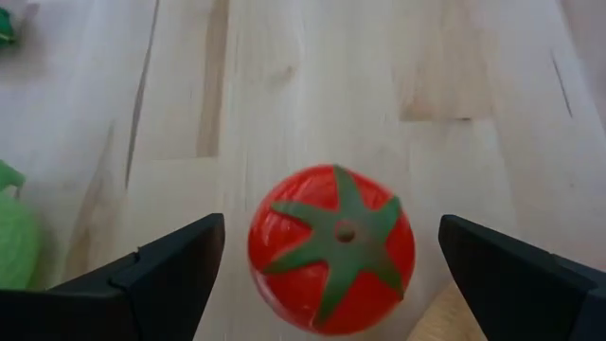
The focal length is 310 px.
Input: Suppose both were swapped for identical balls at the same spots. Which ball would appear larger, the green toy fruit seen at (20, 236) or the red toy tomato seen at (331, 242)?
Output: the red toy tomato
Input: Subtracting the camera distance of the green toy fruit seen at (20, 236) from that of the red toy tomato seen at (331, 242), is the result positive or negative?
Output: negative
